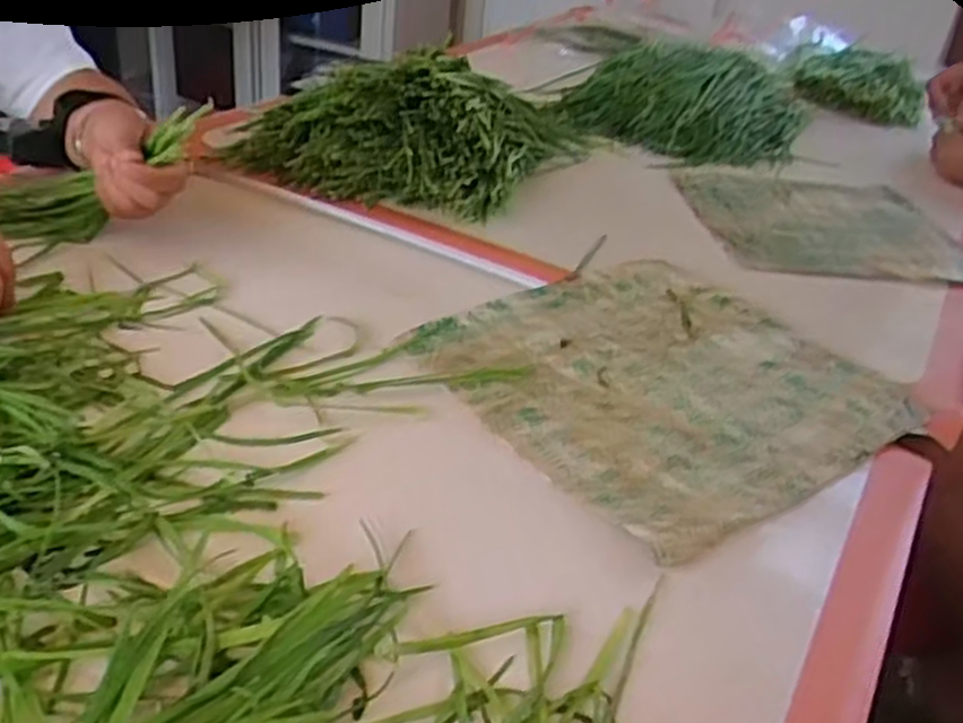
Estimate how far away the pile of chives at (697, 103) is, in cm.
116.9
